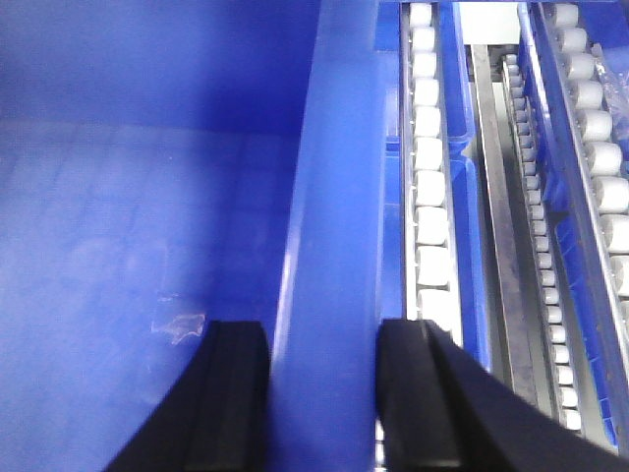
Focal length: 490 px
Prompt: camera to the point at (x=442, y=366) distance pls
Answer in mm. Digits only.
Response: 92

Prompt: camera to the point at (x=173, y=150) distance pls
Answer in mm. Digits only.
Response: 318

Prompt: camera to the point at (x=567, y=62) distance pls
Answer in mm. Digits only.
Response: 465

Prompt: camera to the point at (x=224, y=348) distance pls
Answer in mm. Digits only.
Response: 98

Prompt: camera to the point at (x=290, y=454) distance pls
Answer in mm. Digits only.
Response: 91

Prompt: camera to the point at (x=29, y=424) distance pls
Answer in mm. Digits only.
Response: 253

